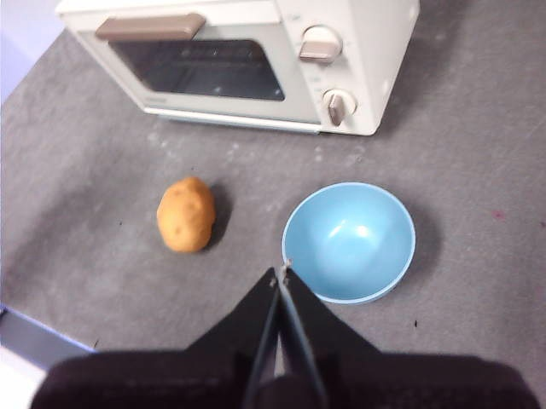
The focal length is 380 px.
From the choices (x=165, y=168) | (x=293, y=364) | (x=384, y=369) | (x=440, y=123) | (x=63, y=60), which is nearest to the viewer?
(x=384, y=369)

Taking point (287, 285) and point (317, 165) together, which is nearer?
point (287, 285)

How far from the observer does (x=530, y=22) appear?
0.472 meters

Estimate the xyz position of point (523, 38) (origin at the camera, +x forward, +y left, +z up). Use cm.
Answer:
(46.3, -29.3, 19.9)

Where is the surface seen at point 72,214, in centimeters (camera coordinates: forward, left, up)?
(56.3, 30.1, -1.6)

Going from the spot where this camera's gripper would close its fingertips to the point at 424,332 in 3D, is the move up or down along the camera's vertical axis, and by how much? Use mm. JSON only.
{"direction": "down", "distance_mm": 89}

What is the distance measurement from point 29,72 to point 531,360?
3.296 feet

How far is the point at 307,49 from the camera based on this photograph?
0.338m

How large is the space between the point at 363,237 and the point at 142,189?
1.054 feet

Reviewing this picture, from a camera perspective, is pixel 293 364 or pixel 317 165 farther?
pixel 317 165

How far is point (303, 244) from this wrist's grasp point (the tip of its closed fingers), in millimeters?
259

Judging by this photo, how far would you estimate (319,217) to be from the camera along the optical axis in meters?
0.401

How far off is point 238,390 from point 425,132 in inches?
17.04

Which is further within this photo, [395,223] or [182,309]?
[182,309]

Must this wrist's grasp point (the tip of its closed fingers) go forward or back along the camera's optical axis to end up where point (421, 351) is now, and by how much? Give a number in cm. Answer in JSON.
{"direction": "forward", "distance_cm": 20.2}

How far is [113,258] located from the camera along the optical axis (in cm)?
49.8

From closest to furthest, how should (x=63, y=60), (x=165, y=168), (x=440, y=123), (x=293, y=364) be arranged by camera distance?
(x=293, y=364) < (x=440, y=123) < (x=165, y=168) < (x=63, y=60)

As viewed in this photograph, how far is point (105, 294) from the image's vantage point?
0.473 m

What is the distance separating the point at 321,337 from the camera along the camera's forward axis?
0.085 m

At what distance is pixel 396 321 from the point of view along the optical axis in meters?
0.355

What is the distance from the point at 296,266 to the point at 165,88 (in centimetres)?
31.3

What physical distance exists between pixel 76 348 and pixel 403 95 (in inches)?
19.47

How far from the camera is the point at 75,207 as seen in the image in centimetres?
56.9

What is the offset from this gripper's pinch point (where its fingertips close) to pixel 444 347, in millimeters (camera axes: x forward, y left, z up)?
(197, -140, -98)

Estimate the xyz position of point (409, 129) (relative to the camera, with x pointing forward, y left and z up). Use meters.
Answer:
(0.452, -0.151, 0.087)

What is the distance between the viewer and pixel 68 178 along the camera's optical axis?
1.996ft

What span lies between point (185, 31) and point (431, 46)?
1.065 feet
